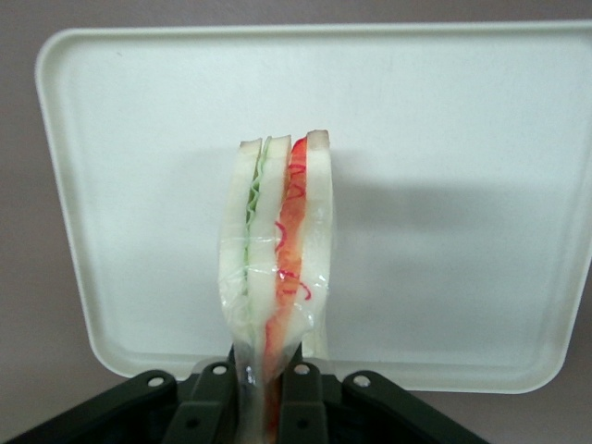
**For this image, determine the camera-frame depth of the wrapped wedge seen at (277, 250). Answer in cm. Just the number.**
14.9

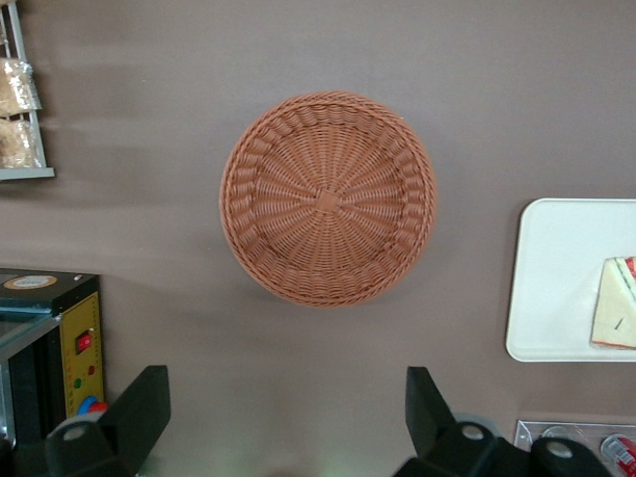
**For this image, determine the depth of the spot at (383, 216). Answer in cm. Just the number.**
58.8

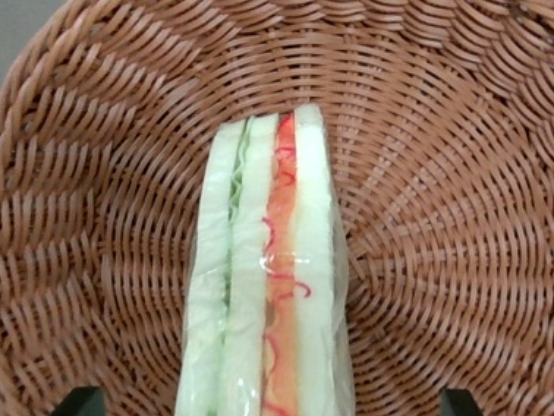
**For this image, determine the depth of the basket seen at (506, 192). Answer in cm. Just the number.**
24.8

